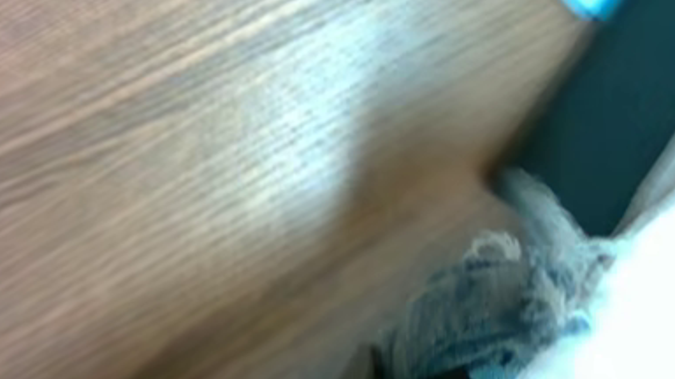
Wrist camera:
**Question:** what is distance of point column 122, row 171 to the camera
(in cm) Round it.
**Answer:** Point column 122, row 171 sits about 24 centimetres away.

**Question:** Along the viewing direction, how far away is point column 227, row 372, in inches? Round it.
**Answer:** 10 inches, roughly.

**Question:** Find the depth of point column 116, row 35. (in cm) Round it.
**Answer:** I'd say 23 centimetres.

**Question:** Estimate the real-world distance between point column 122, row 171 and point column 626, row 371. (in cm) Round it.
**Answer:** The distance is about 22 centimetres.

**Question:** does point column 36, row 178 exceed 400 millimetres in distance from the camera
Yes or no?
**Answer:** no

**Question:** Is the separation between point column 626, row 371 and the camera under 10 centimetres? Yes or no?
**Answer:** no

